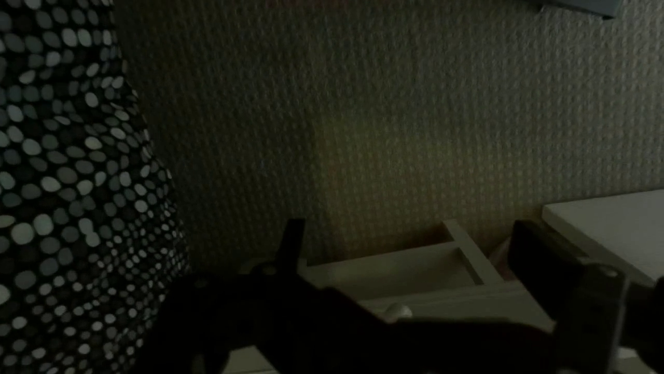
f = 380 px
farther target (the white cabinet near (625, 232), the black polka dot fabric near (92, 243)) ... The white cabinet.
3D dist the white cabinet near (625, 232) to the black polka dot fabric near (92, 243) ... 72 cm.
